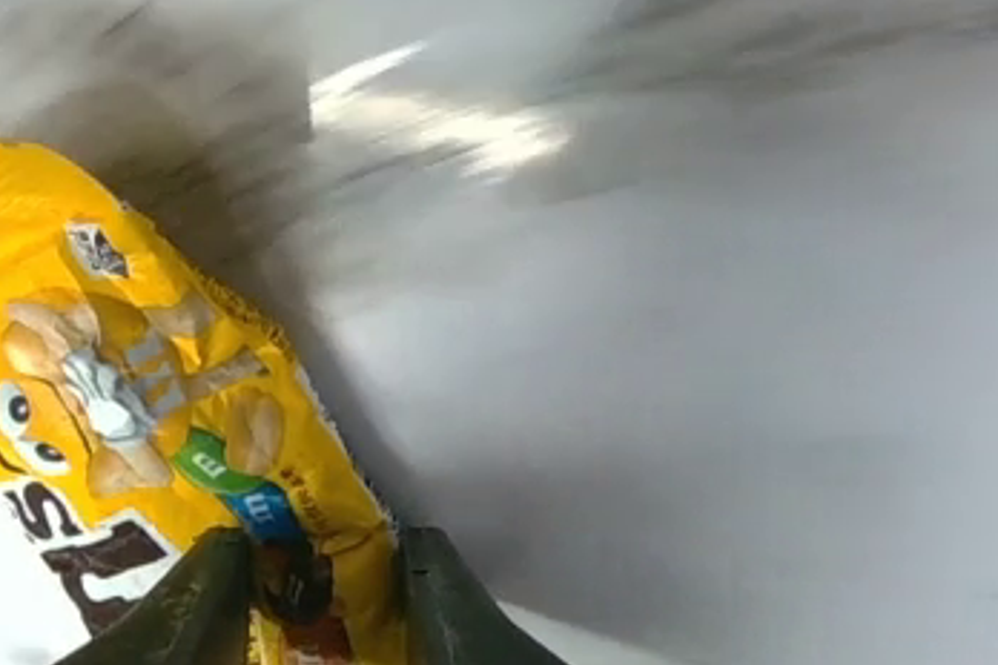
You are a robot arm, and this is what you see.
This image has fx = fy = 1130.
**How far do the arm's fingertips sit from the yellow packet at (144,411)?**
Looks like 3 cm.

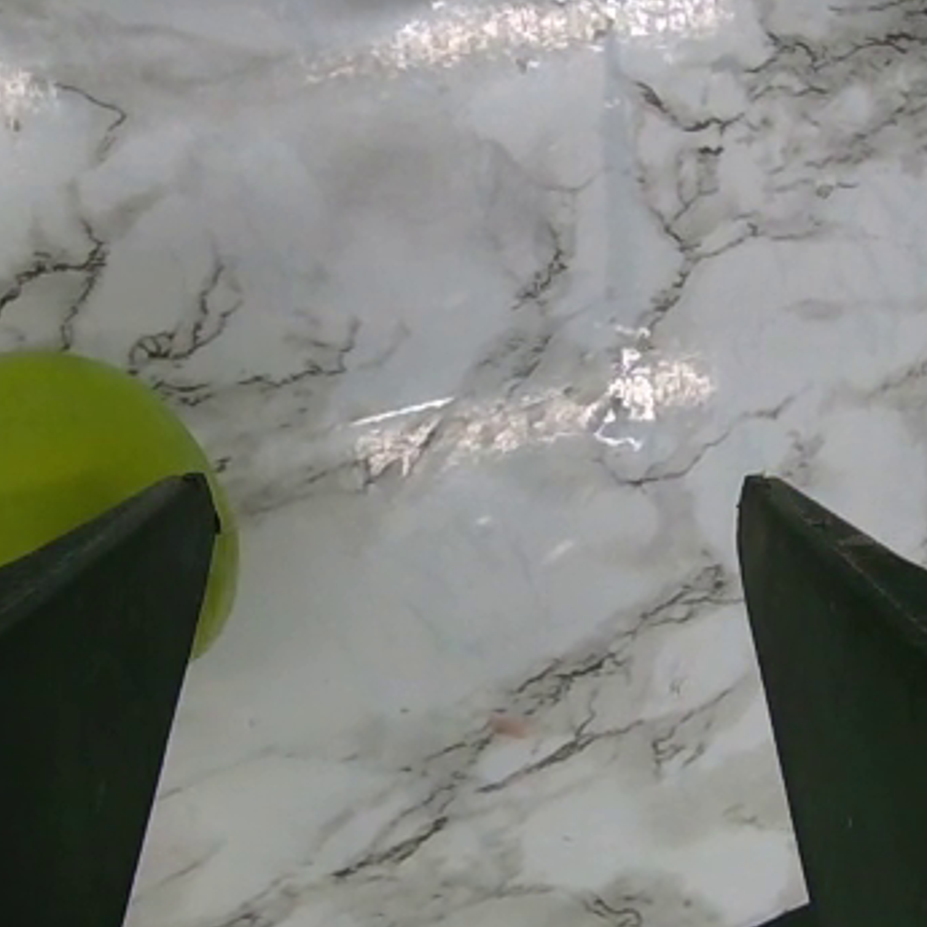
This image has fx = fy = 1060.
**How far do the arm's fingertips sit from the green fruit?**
Looks like 7 cm.

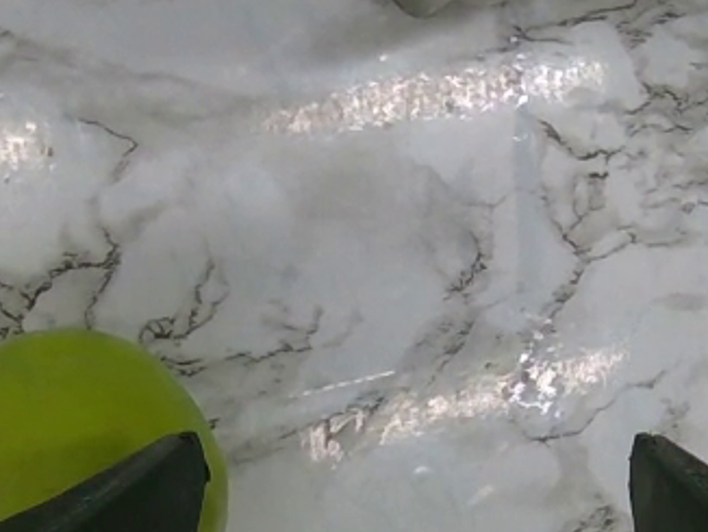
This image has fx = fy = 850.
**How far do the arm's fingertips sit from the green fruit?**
Looks like 7 cm.

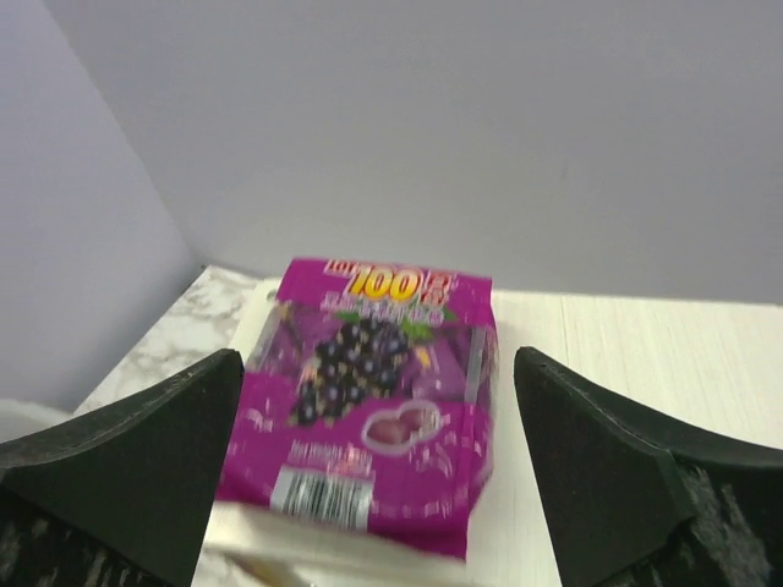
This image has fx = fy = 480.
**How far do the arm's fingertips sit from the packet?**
Looks like 10 cm.

